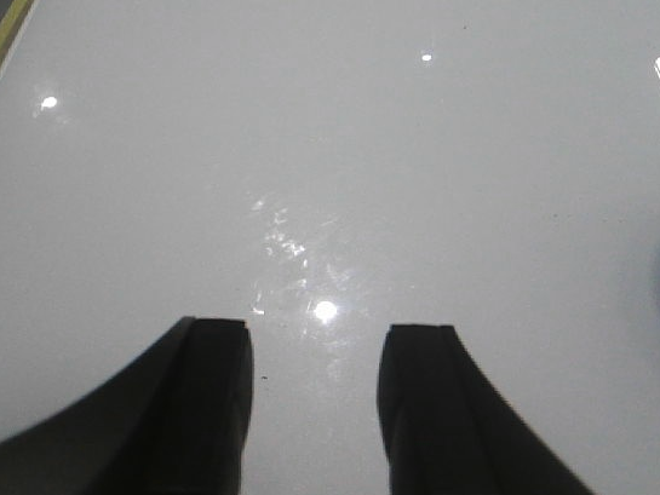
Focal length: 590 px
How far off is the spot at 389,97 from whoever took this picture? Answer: Its depth is about 20.7 inches.
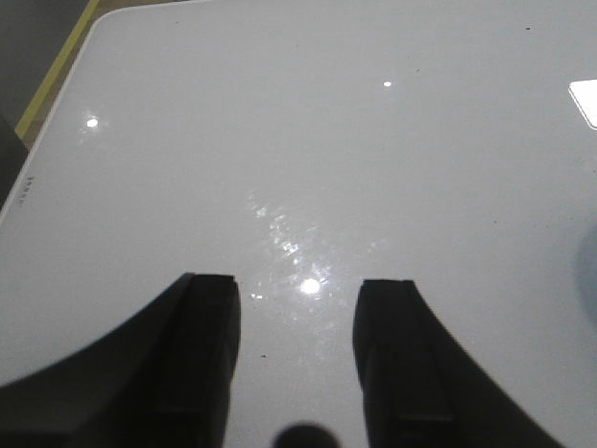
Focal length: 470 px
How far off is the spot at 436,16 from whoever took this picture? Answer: Its depth is about 25.2 inches.
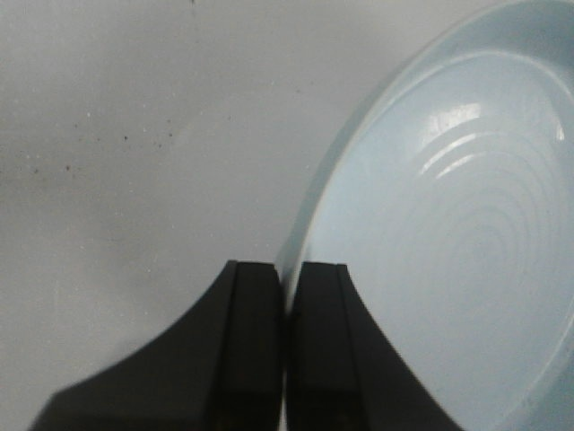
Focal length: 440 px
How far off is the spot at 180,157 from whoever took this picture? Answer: Its depth is about 7.3 inches.
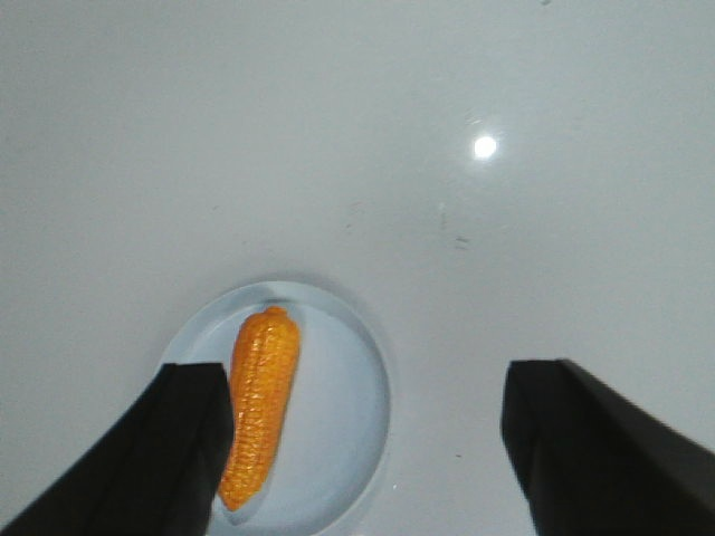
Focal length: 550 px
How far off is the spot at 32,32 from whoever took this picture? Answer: Its depth is about 21.4 inches.
